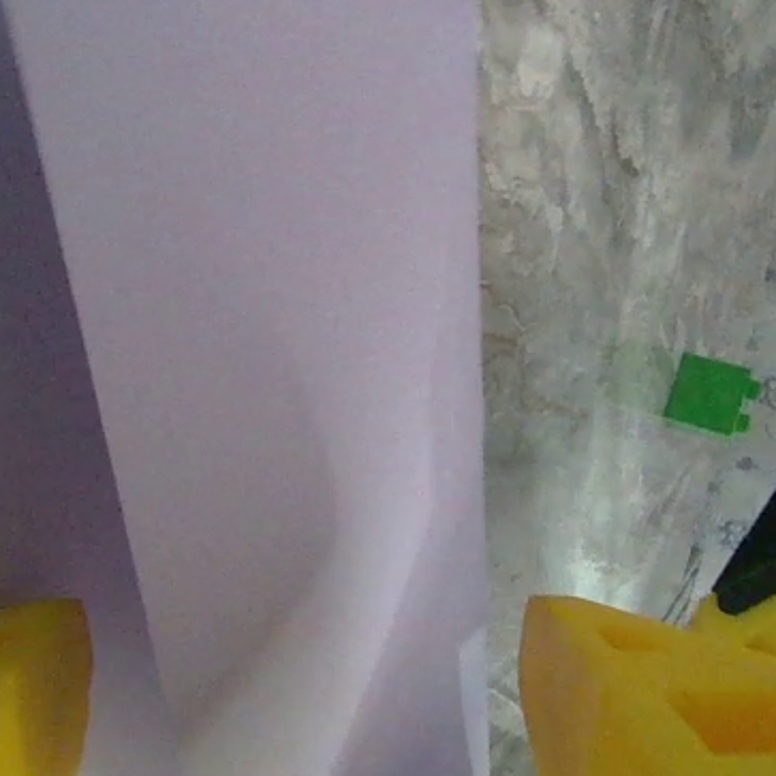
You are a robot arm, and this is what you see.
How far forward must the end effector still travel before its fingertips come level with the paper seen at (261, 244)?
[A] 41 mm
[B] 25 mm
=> B
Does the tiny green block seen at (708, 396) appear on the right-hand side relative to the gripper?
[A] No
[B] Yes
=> B
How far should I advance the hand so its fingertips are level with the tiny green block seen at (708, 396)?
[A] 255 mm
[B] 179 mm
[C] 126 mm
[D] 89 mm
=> A
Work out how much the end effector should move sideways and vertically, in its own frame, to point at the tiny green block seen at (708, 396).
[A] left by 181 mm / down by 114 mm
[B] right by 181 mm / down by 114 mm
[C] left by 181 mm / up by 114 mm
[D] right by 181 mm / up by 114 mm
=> B
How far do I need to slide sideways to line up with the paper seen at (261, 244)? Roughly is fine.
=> Left by 5 mm.
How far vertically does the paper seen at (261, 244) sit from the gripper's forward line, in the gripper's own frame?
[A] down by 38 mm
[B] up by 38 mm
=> B
